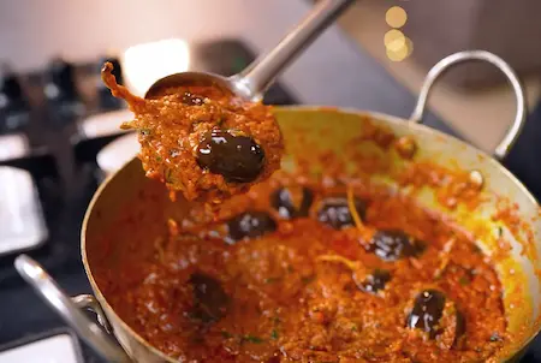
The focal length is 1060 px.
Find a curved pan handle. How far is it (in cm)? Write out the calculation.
Position in the image: (503, 69)
Opposite edges: (432, 67), (524, 119)
Size in pixels = sqrt((524 - 432)^2 + (119 - 67)^2) = 106 px
True size: about 7.0 cm
Depth = focal length * true size / size in pixels = 1060 * 7.0 / 106 = 70.0 cm
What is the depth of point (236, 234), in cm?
72.7
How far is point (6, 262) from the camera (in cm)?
71.1
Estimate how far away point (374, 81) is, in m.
0.92
